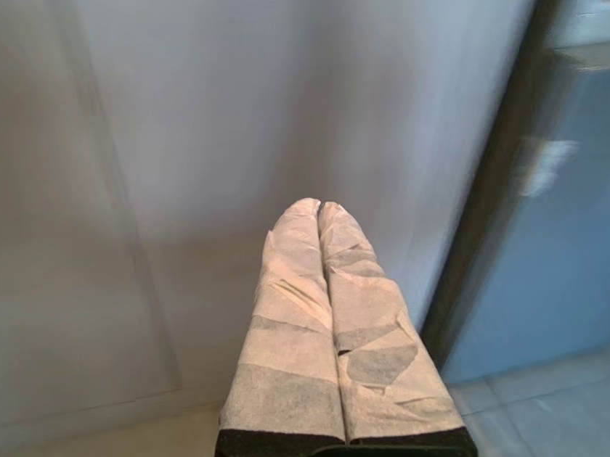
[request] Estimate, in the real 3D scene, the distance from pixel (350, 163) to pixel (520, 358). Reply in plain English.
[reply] The Euclidean distance from pixel (350, 163) to pixel (520, 358) measures 74.4 centimetres.
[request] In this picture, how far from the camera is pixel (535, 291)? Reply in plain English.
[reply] From the lens, pixel (535, 291) is about 92.4 centimetres away.
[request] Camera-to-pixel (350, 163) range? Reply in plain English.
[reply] The distance from the camera to pixel (350, 163) is 66.9 centimetres.
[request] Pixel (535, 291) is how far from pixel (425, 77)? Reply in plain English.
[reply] Pixel (425, 77) and pixel (535, 291) sit about 52.1 centimetres from each other.
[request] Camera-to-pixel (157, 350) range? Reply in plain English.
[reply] The range from the camera to pixel (157, 350) is 81.6 centimetres.
